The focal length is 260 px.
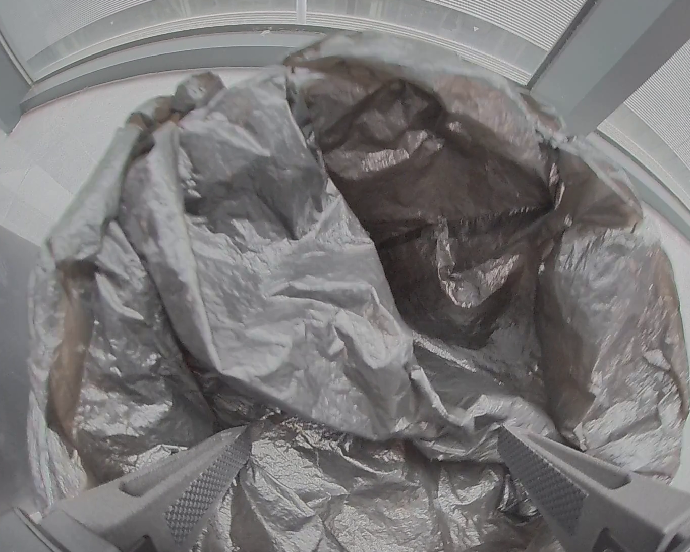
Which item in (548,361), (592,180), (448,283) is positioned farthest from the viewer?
(448,283)

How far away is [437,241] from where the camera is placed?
5.20 inches

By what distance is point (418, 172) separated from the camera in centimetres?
10.0

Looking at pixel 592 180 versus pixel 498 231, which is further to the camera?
pixel 498 231

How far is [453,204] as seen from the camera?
0.109m

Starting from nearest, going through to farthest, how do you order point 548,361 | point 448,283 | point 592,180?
point 592,180
point 548,361
point 448,283

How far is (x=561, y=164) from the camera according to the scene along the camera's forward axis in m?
0.072

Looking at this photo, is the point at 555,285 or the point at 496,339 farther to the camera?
the point at 496,339

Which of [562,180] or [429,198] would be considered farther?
[429,198]

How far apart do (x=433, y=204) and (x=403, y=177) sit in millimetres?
20

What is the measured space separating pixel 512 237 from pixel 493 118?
60 mm

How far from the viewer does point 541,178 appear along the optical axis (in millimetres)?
78

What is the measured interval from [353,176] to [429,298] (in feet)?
0.268

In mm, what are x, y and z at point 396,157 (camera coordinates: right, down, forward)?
(19, -46, 95)

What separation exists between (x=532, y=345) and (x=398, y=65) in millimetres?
143

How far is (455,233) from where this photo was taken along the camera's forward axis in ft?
0.410

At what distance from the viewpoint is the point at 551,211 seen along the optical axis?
0.087m

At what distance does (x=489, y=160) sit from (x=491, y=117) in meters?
0.017

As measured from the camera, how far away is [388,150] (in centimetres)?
9.4

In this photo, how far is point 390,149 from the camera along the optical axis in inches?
3.68

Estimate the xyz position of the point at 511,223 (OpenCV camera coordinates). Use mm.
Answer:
(74, -25, 104)

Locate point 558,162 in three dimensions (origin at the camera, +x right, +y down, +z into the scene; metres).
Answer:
(0.075, -0.043, 0.072)

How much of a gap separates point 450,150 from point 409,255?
0.065 metres
